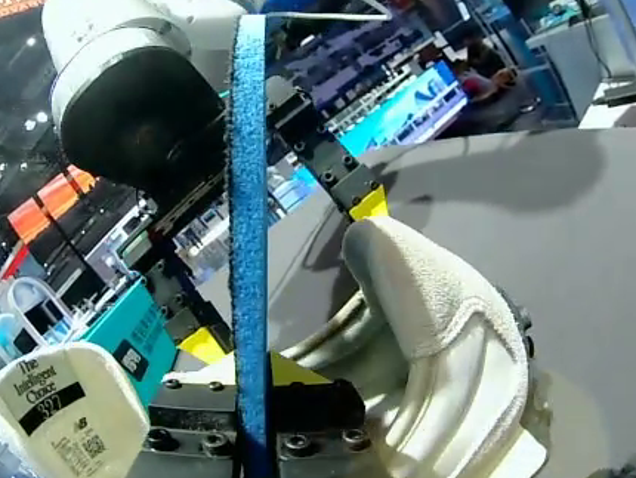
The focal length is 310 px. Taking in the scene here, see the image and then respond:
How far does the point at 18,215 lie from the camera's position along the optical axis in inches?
175.66

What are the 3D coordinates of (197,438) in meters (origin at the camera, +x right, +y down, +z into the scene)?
(-0.029, 0.051, 0.064)

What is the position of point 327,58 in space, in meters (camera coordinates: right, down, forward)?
(0.126, -1.476, 2.278)

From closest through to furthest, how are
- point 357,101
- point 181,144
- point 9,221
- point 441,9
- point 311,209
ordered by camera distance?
1. point 181,144
2. point 311,209
3. point 357,101
4. point 441,9
5. point 9,221

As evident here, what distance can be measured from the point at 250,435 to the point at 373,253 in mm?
63

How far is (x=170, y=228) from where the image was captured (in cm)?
15.4

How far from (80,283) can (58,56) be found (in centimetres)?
678.3

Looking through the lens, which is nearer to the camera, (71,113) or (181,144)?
(71,113)

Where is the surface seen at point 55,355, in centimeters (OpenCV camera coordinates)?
(-11.0, 5.1, 9.2)

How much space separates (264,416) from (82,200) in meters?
7.15

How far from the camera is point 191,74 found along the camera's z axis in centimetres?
11.0

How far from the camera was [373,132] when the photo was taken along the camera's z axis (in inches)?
89.01

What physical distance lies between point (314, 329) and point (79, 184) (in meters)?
7.04

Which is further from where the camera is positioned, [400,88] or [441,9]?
[441,9]

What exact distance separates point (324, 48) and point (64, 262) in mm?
6390

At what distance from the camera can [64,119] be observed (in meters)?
0.08

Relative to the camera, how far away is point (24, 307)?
365.1 cm

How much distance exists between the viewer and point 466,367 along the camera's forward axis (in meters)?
0.08

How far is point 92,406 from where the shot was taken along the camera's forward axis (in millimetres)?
97

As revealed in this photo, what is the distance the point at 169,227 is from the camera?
6.05 inches

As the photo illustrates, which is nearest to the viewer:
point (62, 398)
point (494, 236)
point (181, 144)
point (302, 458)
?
point (302, 458)

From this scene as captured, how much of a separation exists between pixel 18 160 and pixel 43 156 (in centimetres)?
61.6

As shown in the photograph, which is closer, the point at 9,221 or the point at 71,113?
the point at 71,113
